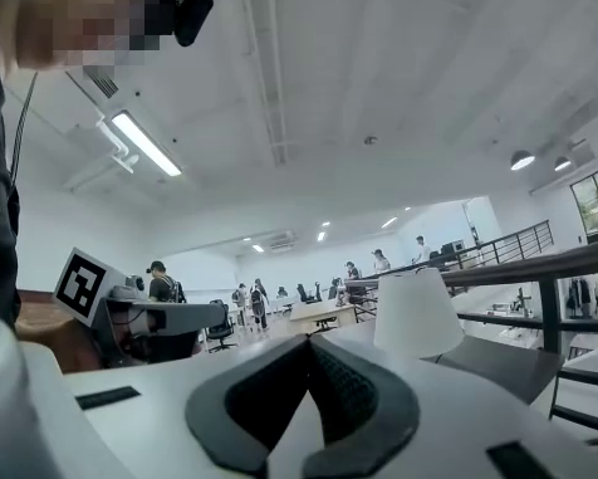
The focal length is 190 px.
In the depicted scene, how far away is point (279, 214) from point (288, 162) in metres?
1.05

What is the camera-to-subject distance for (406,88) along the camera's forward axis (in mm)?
2298

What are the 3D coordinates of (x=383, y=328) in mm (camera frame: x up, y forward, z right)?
(-200, 374, 188)

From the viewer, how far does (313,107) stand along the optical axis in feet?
8.51

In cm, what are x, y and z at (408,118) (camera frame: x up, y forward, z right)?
(231.6, 291.9, 203.7)

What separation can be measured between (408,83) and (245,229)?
3.65m

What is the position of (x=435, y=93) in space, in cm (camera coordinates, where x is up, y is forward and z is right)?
(253.9, 232.0, 227.2)

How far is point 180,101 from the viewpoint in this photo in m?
1.87

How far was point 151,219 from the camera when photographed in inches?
136.06

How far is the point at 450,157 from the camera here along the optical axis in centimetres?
350.5

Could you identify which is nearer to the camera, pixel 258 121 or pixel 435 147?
pixel 258 121

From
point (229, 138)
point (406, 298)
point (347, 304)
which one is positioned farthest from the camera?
point (229, 138)

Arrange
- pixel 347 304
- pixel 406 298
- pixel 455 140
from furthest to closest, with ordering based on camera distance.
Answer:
pixel 455 140
pixel 347 304
pixel 406 298

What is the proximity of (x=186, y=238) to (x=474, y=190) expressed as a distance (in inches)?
252.12

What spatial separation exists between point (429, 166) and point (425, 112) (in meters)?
1.20

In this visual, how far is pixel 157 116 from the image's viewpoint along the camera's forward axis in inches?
75.54

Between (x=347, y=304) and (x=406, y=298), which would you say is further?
(x=347, y=304)

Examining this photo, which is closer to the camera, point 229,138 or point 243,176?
point 229,138

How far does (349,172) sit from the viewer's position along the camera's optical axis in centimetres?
348.8

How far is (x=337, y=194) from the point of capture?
11.273 feet

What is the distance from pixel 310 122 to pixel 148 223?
3.72 m

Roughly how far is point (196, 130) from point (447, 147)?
5.17 metres

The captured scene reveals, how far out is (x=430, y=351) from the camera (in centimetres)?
27.4
